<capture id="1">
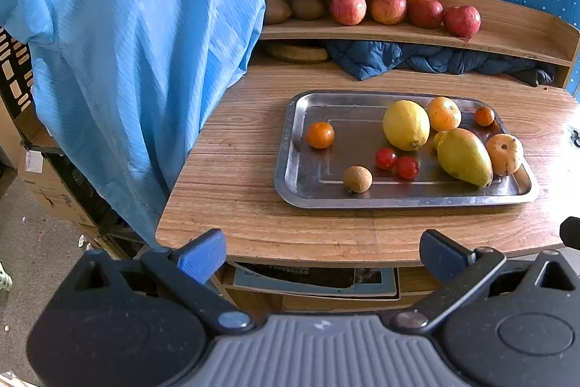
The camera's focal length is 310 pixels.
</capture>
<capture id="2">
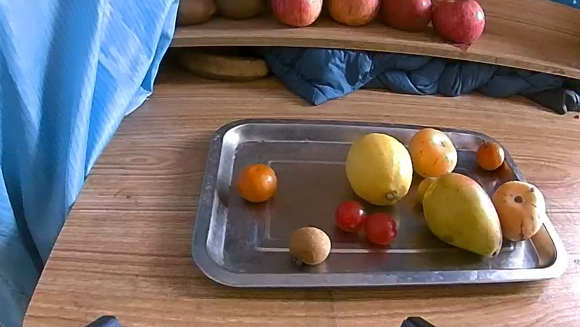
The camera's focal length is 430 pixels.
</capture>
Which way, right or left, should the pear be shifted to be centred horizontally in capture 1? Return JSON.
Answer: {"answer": "left"}
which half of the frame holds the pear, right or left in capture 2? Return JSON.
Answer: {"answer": "right"}
